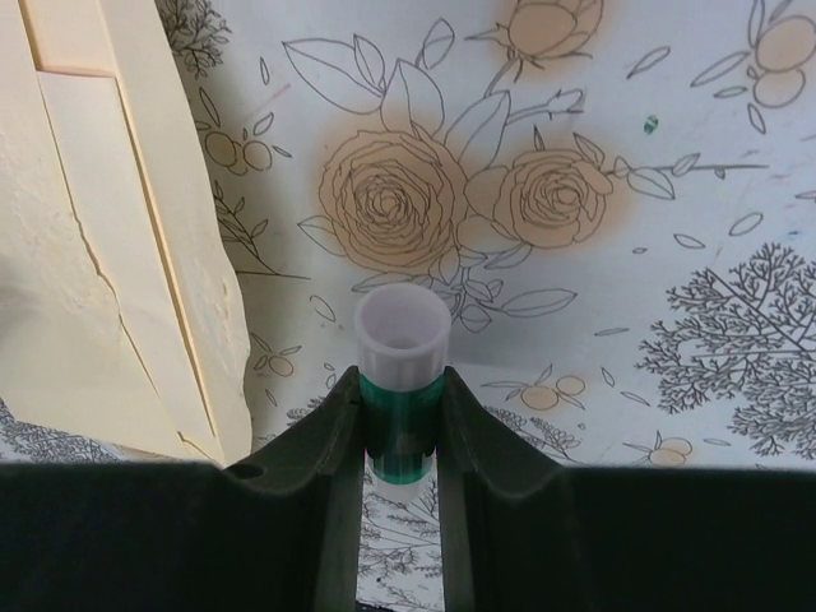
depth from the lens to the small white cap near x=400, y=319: 102 millimeters.
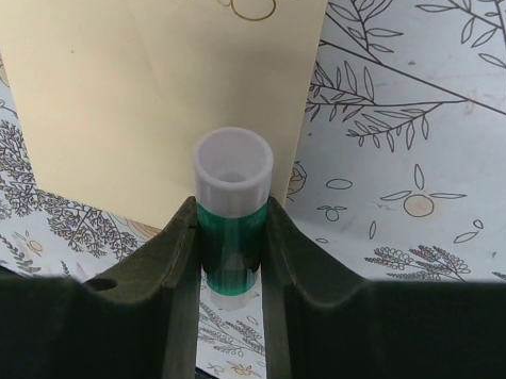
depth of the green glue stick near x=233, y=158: 103 millimeters.
